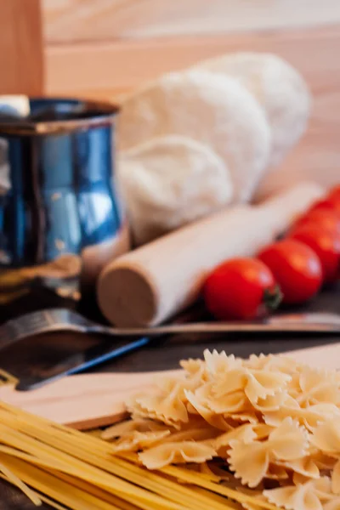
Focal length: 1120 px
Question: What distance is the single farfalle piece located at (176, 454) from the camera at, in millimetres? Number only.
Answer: 504

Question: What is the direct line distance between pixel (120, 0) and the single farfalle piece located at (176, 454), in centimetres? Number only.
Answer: 45.1

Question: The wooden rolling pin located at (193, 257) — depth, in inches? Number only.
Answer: 27.4

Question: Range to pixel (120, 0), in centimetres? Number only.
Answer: 85.3

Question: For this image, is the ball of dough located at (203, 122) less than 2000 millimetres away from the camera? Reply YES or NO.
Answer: YES

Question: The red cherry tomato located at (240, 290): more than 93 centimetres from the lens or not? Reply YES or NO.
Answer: NO

